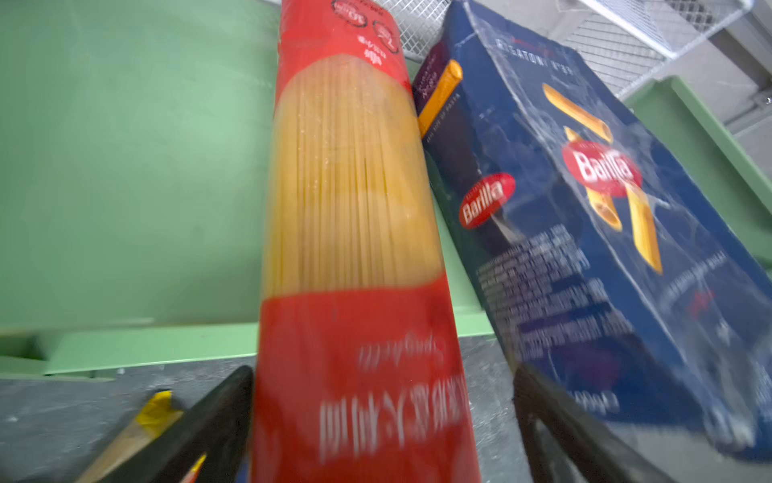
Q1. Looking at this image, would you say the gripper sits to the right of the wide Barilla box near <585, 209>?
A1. Nope.

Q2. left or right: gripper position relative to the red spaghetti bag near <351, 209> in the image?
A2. Right.

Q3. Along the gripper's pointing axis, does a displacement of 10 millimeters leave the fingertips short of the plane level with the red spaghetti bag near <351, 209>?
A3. Yep.

